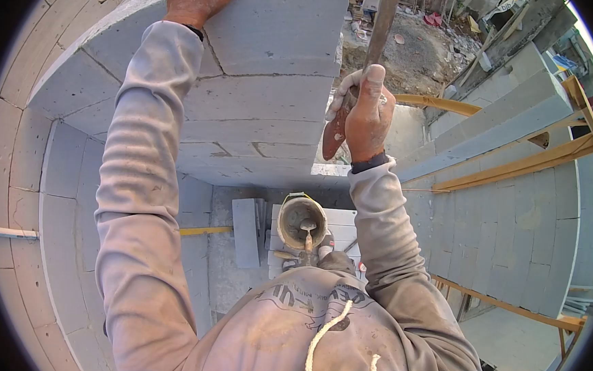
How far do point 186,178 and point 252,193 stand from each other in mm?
718

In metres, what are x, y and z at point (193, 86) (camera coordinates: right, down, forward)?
(-0.214, -0.203, 0.364)

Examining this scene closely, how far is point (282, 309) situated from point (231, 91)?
0.412 m

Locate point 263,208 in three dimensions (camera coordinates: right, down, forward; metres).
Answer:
(-0.319, 0.226, 2.027)

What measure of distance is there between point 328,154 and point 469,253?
194.4cm

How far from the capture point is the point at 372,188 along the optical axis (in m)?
0.256

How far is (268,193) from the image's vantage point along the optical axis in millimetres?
2115

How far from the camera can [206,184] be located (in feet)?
6.808

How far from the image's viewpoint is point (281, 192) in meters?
2.162

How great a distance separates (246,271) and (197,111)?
6.500 feet

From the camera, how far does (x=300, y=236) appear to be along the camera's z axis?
1.259 metres

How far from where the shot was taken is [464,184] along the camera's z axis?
4.894 feet

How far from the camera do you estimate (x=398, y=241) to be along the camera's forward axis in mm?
261

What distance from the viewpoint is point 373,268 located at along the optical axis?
29.3 centimetres

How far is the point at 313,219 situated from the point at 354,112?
1090mm

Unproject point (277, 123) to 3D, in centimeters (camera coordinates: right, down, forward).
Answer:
(-5.4, -17.3, 56.7)

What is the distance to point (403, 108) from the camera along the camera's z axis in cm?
232.6

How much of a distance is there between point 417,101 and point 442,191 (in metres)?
1.197
